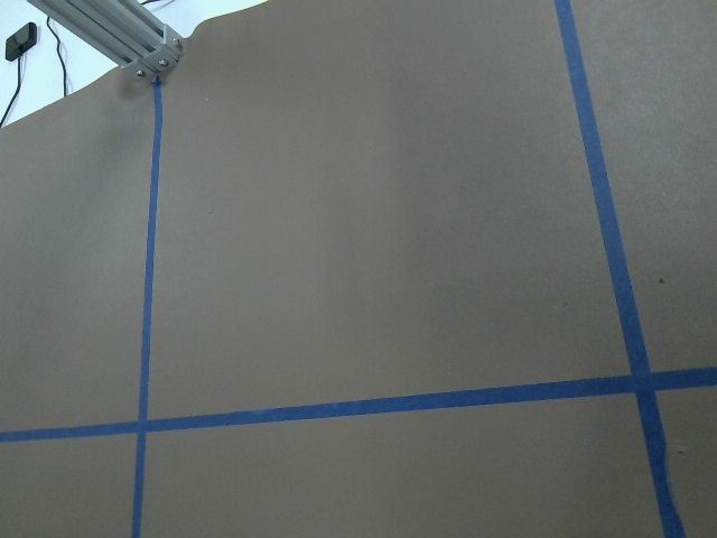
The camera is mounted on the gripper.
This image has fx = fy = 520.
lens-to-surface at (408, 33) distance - 43.1 centimeters
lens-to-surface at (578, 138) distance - 34.7 centimeters
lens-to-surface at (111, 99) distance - 59.2 centimeters
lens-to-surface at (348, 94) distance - 44.2 centimeters
